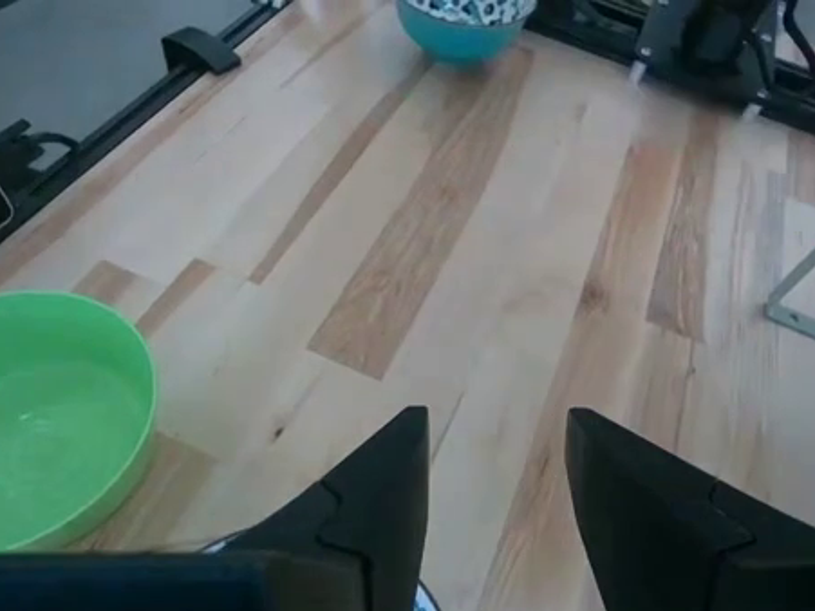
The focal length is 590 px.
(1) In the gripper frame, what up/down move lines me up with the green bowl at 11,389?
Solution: The gripper's vertical error to the green bowl at 11,389, expressed in its own frame, is 0.071 m down.
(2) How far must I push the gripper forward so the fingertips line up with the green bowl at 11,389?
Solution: Moving straight along its axis, the tool tip reaches the level of the green bowl at 11,389 after 0.159 m.
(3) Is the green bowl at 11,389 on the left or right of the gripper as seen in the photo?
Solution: Horizontally, the green bowl at 11,389 is offset from the gripper to the left.
